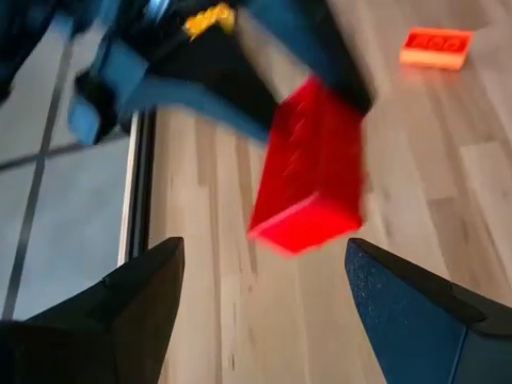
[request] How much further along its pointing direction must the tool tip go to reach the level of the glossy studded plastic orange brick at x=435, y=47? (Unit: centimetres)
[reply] 31.7 cm
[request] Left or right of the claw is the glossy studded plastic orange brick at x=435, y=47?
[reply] right
